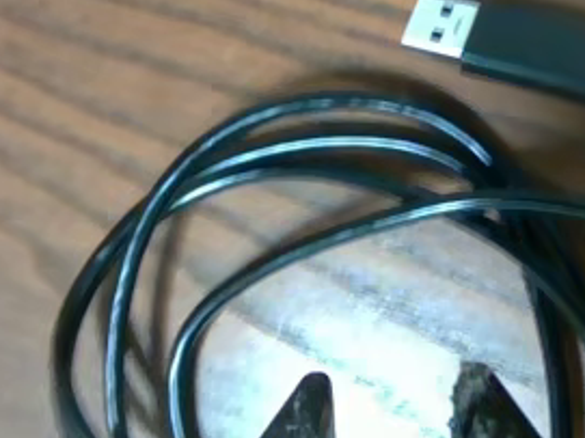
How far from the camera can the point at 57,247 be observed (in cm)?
18.1

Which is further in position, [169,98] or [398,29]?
[169,98]

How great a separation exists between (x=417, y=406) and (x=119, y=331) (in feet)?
0.229

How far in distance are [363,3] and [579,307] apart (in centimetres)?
7.5

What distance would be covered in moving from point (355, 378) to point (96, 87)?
91 mm

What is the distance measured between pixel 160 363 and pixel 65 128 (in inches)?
2.40

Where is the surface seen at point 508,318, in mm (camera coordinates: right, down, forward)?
(44, 20, 138)

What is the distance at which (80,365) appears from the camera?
18.1 cm

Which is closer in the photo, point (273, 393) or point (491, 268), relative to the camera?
point (491, 268)

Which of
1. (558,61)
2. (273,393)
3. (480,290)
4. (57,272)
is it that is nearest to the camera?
(558,61)

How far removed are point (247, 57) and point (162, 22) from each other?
2.3cm

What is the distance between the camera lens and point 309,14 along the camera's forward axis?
0.148 meters

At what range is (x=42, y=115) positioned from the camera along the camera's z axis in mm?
179

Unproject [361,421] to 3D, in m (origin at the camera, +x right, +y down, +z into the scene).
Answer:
(0.015, 0.044, 0.153)

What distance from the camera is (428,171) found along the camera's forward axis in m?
0.141

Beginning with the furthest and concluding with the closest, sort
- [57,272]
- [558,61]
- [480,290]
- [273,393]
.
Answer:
1. [57,272]
2. [273,393]
3. [480,290]
4. [558,61]

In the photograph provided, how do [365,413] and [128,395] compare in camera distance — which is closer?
[365,413]

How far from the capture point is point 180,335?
0.162 m

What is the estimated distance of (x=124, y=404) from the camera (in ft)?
0.577

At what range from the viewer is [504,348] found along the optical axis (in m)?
0.139

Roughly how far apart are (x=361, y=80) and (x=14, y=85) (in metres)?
0.090

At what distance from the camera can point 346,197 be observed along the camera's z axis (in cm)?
14.9

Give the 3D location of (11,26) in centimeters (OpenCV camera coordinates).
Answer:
(-6.8, -4.8, 18.0)
